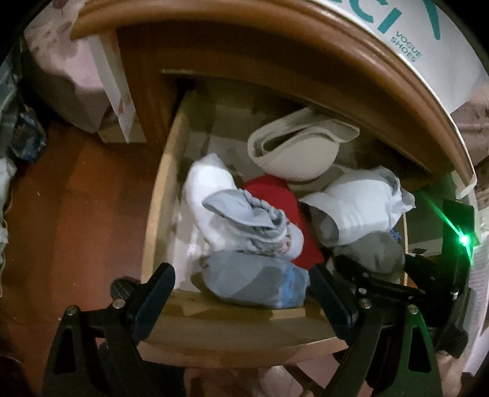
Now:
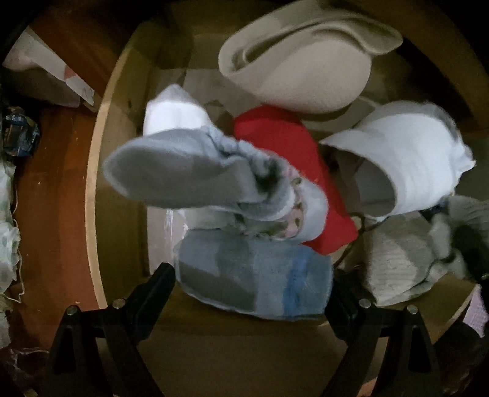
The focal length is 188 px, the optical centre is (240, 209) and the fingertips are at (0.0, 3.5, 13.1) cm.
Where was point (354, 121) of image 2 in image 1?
[323, 185]
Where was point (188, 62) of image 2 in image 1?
[211, 129]
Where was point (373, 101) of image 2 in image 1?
[343, 166]
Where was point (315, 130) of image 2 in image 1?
[296, 190]
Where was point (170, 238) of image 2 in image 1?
[191, 258]
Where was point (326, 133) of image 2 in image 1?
[303, 193]
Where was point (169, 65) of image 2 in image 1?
[198, 129]
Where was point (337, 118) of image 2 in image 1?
[311, 182]
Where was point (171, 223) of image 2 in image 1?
[194, 247]
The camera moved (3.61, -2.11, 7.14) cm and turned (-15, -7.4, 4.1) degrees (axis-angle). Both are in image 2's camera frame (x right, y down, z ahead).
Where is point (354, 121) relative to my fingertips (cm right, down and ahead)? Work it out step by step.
Same point in image 1: (323, 185)
Lens distortion: too large to triangulate
Estimated depth ≈ 17.8 cm
Right of the camera ≈ 13.8 cm
Down from the camera ≈ -10.8 cm
Offset = (right, down, depth) - fingertips = (13.8, -10.8, 17.8) - (0.0, 3.5, 13.1) = (13.8, -14.3, 4.7) cm
Between the fingers? no
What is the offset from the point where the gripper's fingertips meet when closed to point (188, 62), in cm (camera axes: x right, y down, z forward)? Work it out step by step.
Same point in image 1: (211, 129)
Lens distortion: too large to triangulate
Estimated depth ≈ 15.5 cm
Right of the camera ≈ -5.8 cm
Down from the camera ≈ -16.4 cm
Offset = (right, down, depth) - fingertips = (-5.8, -16.4, 15.5) - (0.0, 3.5, 13.1) = (-5.8, -19.9, 2.4) cm
Between the fingers? no
